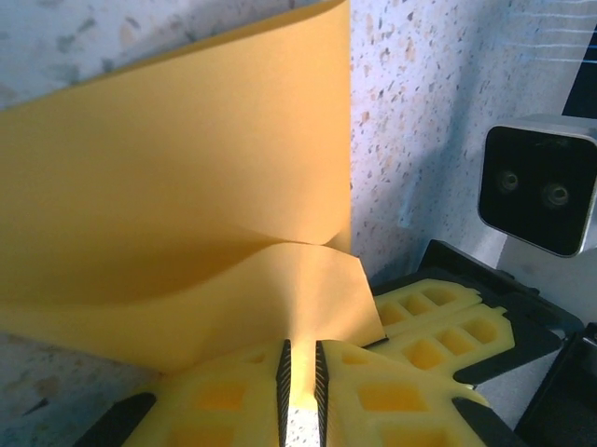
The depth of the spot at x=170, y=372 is three inches.
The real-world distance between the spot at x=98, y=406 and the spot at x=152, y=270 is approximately one inch.
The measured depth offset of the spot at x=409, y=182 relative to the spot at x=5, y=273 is four inches.
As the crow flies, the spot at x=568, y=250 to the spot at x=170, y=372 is five inches.
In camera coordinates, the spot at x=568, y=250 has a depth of five inches.
